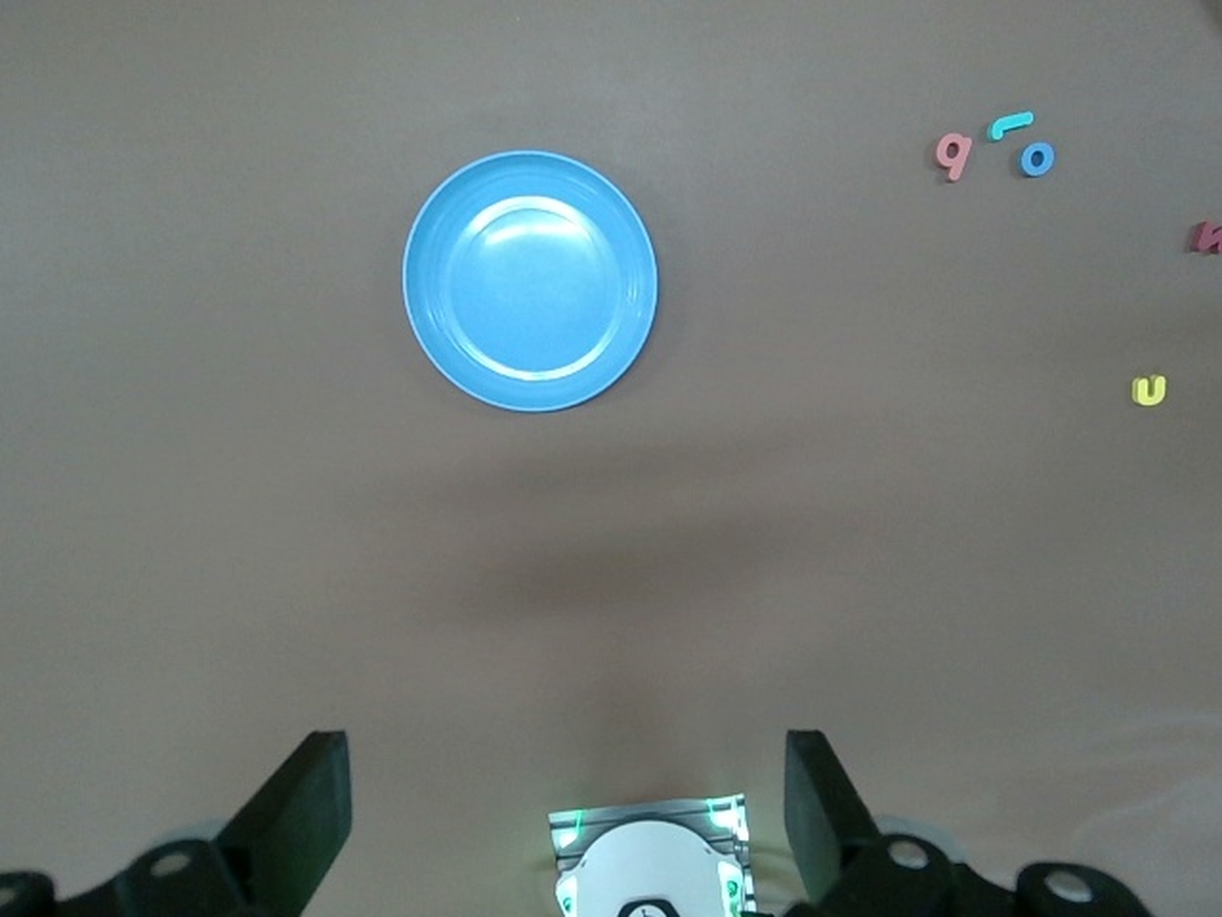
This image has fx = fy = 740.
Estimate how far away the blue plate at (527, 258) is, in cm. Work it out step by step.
Physical size: about 19.8 cm
Edges: (529, 151), (529, 409)
Size in pixels = 409 - 151 = 258 px
Depth = focal length * physical size / size in pixels = 740 * 19.8 / 258 = 56.8 cm
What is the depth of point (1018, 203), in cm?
58.7
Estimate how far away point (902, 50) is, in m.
0.56
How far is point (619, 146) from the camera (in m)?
0.57
